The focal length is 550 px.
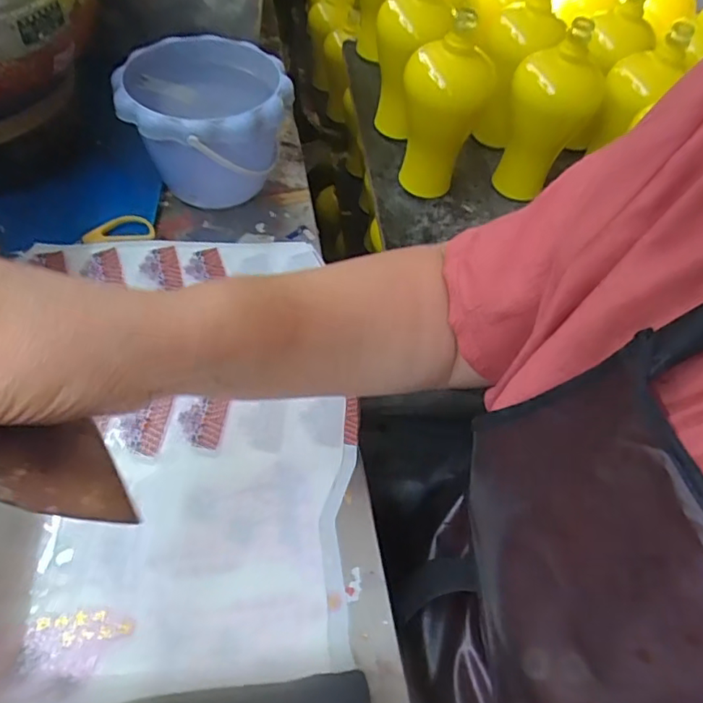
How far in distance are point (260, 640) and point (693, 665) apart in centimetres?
23.8

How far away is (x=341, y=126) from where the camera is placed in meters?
1.27

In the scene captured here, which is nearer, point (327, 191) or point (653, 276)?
point (653, 276)

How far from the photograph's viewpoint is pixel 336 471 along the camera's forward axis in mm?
409

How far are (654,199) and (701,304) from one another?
4.7 cm

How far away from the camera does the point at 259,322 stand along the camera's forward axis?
24.9 centimetres

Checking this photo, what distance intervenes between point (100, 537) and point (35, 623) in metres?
0.06

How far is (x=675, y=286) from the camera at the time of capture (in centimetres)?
21.6

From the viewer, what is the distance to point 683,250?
21.2 cm

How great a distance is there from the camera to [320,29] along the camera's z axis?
1263 mm

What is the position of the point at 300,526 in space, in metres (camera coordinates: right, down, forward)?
(-0.036, 0.122, 0.383)

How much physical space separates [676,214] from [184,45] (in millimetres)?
495

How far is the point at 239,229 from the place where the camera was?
555 millimetres

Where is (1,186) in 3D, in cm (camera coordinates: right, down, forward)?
(-33.0, -15.5, 51.8)

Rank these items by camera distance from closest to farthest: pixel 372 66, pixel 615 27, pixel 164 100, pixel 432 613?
1. pixel 432 613
2. pixel 164 100
3. pixel 615 27
4. pixel 372 66

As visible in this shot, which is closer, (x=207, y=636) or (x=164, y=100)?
(x=207, y=636)

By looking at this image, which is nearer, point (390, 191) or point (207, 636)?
point (207, 636)

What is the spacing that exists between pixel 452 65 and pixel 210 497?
1.635 ft

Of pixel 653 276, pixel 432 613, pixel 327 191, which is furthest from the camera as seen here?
pixel 327 191

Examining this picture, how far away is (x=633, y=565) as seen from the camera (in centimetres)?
21.2

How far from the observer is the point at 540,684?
23.3 centimetres

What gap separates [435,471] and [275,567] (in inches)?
7.34

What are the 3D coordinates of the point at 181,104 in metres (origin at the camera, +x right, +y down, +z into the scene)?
(-0.175, -0.255, 0.568)
